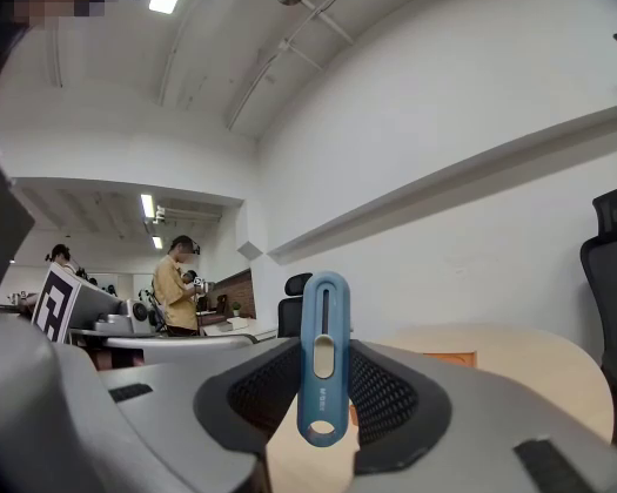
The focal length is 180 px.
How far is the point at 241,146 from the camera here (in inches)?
79.41

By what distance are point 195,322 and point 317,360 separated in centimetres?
179.6

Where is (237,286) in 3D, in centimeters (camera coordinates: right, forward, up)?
(-122.6, 296.3, -69.7)

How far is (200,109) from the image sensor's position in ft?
5.63

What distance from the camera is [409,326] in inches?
33.39

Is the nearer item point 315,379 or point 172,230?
point 315,379

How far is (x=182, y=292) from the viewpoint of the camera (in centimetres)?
135.5

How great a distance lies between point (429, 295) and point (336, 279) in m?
0.93

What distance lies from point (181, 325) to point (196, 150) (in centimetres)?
172.9

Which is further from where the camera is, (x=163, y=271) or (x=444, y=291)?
(x=163, y=271)

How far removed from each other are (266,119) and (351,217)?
178.4 centimetres

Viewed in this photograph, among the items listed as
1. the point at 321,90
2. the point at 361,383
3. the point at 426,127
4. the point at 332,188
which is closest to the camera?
the point at 361,383

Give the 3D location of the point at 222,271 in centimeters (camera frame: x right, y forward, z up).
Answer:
(-166.5, 329.0, -48.5)

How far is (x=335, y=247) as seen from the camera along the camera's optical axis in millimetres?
1300

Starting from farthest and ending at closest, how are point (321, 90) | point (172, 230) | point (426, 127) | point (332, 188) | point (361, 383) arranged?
point (172, 230) > point (321, 90) > point (332, 188) > point (426, 127) > point (361, 383)

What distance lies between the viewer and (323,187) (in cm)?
121.2

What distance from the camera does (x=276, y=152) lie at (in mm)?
1778

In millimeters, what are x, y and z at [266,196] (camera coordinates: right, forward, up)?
(-465, 1887, 542)

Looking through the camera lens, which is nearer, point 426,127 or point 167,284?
point 426,127

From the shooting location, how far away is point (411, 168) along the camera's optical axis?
2.428 feet

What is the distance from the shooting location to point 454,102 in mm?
547

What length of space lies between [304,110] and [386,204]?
48.81 inches

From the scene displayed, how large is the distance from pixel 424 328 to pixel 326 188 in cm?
105.6
